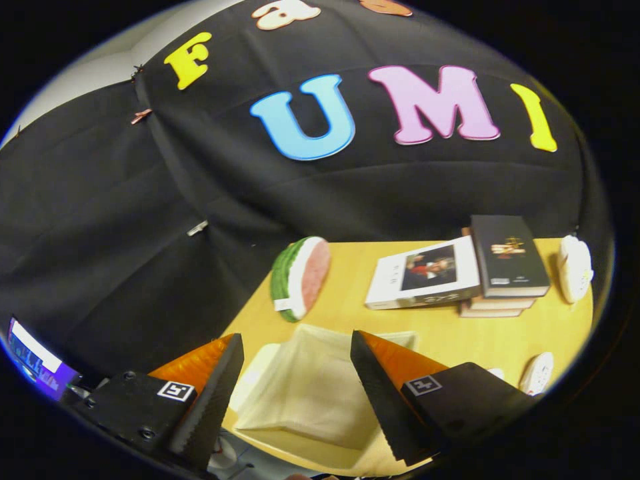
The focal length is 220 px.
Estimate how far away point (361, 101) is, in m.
0.514
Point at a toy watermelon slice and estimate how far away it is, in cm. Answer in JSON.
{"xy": [301, 277], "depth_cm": 58.8}
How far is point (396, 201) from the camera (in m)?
0.694
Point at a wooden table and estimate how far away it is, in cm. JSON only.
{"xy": [465, 333], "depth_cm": 33.8}
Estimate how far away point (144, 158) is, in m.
0.815
